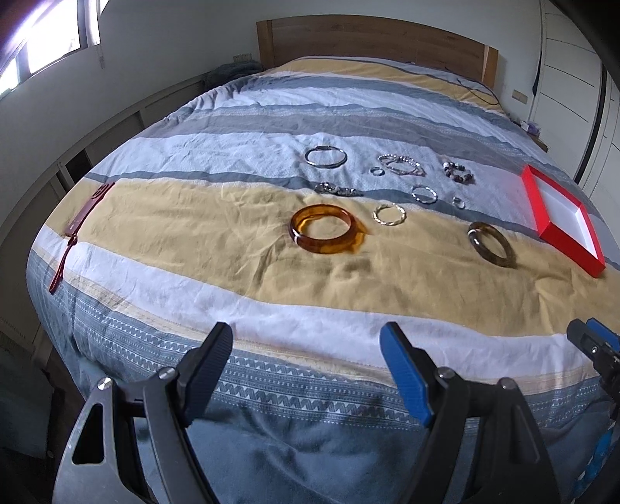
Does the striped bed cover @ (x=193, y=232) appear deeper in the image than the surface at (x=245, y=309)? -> yes
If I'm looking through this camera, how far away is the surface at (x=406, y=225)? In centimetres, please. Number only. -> 25.8
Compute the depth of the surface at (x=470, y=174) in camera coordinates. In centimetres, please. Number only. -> 34.3
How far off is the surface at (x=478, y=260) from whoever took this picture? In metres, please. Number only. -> 0.222
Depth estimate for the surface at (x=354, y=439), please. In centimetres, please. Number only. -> 12.4
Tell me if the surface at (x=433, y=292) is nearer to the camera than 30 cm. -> yes
